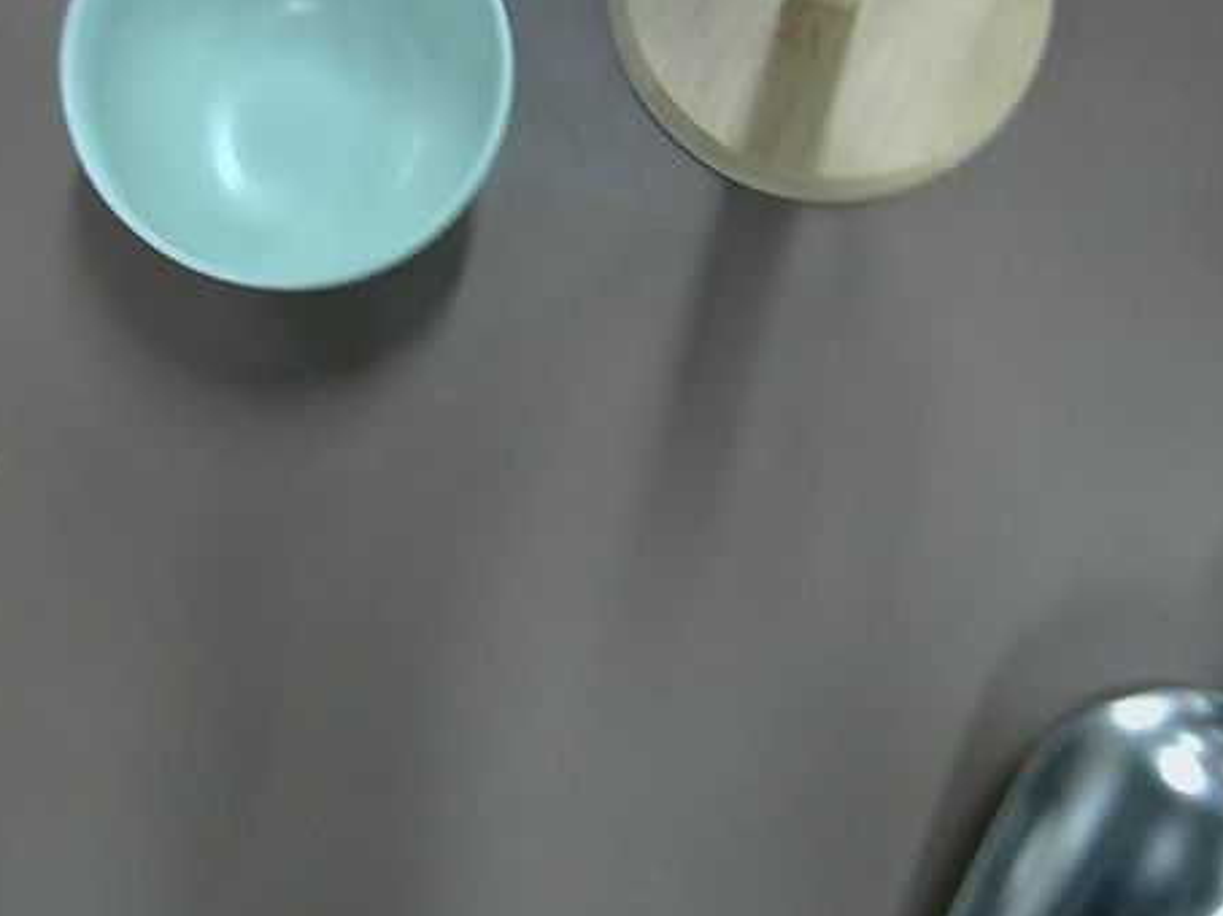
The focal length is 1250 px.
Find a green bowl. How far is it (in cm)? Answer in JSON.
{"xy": [290, 68], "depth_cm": 41.7}
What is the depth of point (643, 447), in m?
0.41
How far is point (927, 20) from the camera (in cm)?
41.6
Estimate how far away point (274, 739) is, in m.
0.40
